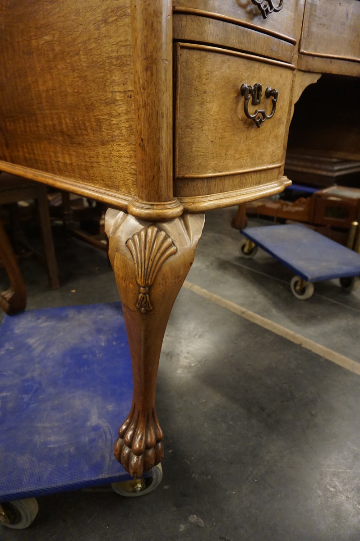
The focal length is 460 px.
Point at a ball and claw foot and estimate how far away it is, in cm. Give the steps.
Pixel: (140, 442)
Endpoints: (135, 478), (143, 411)
Span in pixels = √((143 - 135)² + (478 - 411)²) = 67 px
Real span ≈ 9.8 cm
Distance = focal length × real span / span in pixels = 460 × 9.8 / 67 = 67.3 cm
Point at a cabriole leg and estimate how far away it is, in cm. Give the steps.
Pixel: (146, 315)
Endpoints: (138, 475), (153, 224)
Span in pixels = √((153 - 138)² + (475 - 224)²) = 251 px
Real span ≈ 31.0 cm
Distance = focal length × real span / span in pixels = 460 × 31.0 / 251 = 56.8 cm
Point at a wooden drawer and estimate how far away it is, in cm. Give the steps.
Pixel: (225, 121)
Endpoints: (223, 191), (229, 51)
Span in pixels = √((229 - 223)² + (191 - 51)²) = 140 px
Real span ≈ 16.8 cm
Distance = focal length × real span / span in pixels = 460 × 16.8 / 140 = 55.2 cm
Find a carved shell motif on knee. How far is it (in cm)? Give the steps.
Pixel: (149, 259)
Endpoints: (141, 310), (153, 225)
Span in pixels = √((153 - 141)² + (310 - 225)²) = 86 px
Real span ≈ 10.1 cm
Distance = focal length × real span / span in pixels = 460 × 10.1 / 86 = 54.0 cm
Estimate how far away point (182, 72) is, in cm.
50.2
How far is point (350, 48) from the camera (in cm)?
73.6
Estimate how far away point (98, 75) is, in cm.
54.5
